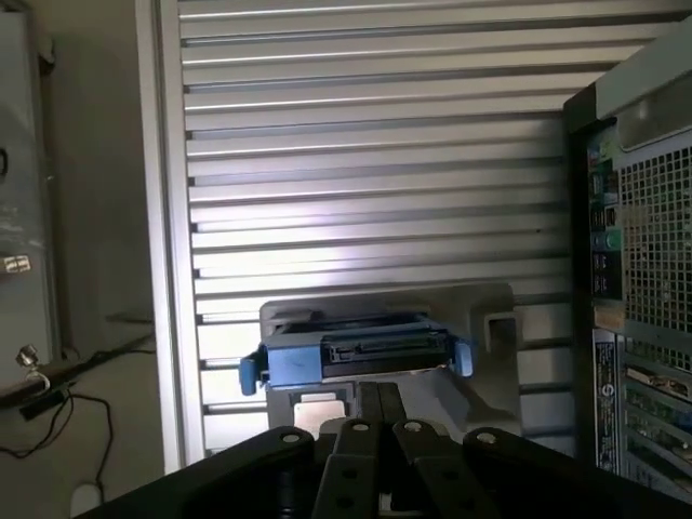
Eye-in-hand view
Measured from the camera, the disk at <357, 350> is 215 mm away.
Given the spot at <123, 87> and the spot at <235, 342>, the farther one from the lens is the spot at <123, 87>.
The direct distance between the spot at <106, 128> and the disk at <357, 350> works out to 1265 mm.
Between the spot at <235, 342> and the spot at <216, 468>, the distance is 288 mm.
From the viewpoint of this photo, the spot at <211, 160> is 366 mm away.
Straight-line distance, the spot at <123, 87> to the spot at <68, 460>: 1081 mm.
